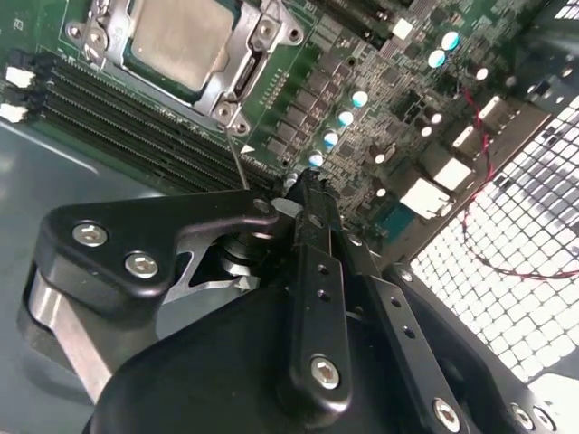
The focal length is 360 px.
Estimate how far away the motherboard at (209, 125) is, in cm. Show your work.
Actual size ≈ 25.5 cm
Opposite edges: (29, 125), (499, 125)
Size in the image = 499 − 29 = 470 px
Depth = focal length × actual size / size in the image = 360 × 25.5 / 470 = 19.5 cm
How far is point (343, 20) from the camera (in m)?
0.171
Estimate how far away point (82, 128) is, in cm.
20.1
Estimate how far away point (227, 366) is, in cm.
6.3
